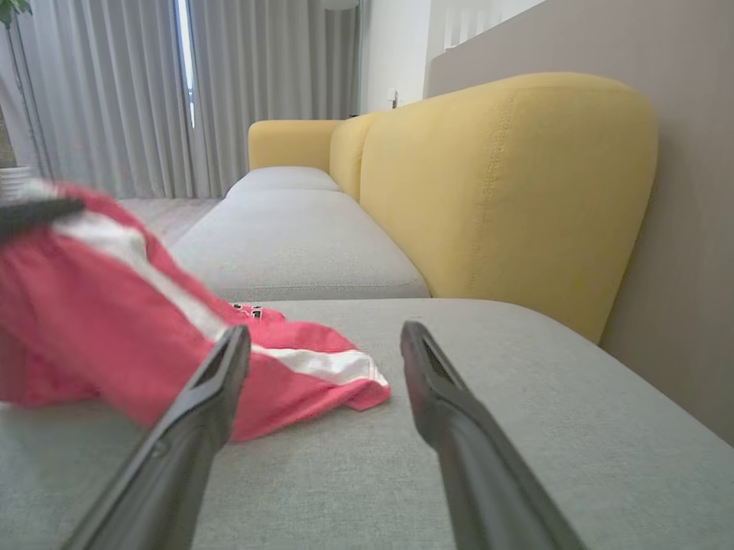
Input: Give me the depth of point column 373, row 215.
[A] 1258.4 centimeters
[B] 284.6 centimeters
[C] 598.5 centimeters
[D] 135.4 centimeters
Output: D
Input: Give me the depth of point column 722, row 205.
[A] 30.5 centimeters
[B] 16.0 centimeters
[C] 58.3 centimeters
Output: C
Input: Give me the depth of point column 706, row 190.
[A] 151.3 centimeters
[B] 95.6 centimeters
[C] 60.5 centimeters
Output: C
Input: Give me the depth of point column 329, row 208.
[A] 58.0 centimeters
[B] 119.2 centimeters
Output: B
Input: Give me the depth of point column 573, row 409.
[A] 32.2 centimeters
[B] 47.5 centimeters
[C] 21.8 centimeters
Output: A
